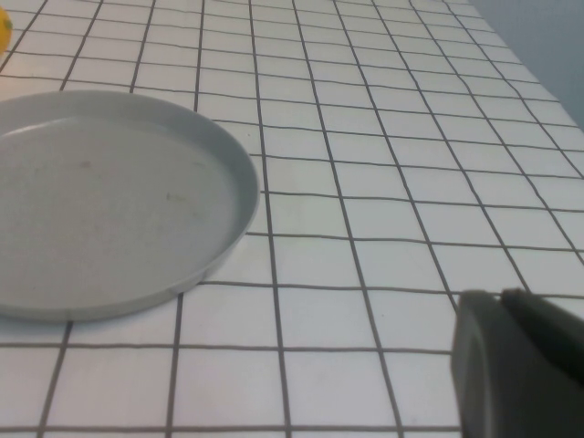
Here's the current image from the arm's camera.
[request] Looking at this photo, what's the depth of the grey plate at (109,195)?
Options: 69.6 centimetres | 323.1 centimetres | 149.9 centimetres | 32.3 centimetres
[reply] 32.3 centimetres
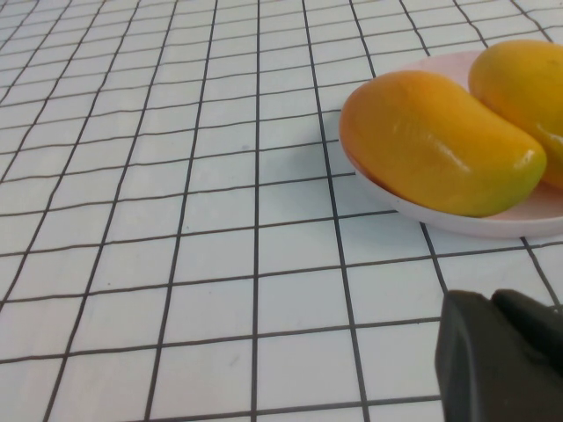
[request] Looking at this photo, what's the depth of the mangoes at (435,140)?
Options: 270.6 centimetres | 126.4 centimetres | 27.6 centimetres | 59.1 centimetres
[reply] 27.6 centimetres
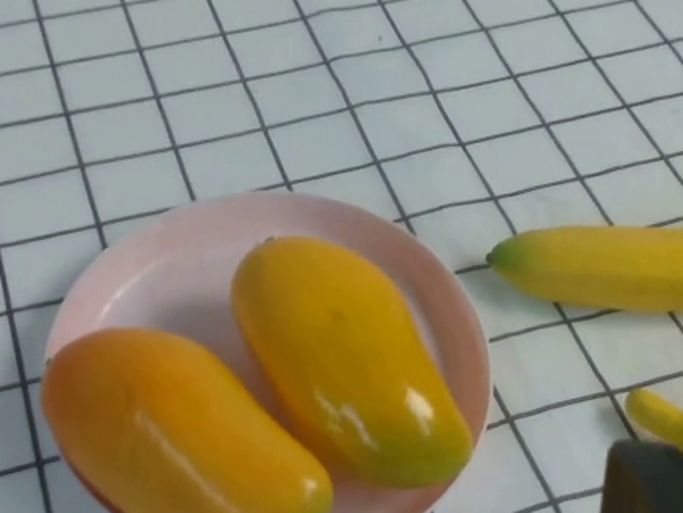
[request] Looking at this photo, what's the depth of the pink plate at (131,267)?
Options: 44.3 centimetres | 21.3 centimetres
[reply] 44.3 centimetres
